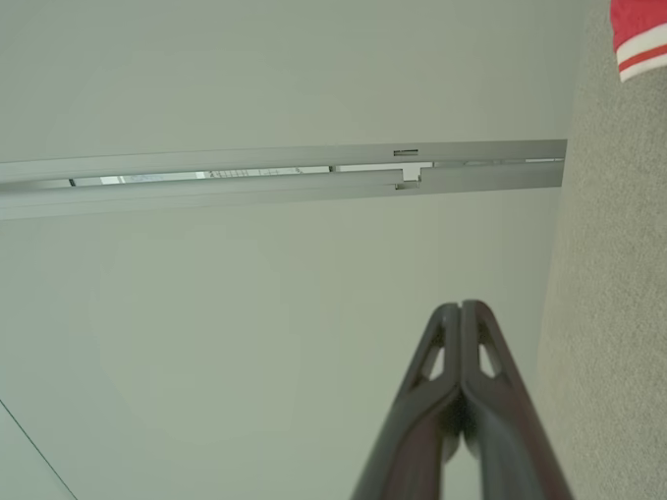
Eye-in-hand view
From the lens, pixel (108, 32) is about 64 cm away.
The segment joining pixel (26, 274) and pixel (108, 32) has a length of 41 cm.
Seen from the camera, pixel (198, 166) lies at a depth of 71 cm.
The camera is separated from pixel (26, 274) by 84 cm.
The depth of pixel (372, 56) is 60 cm.
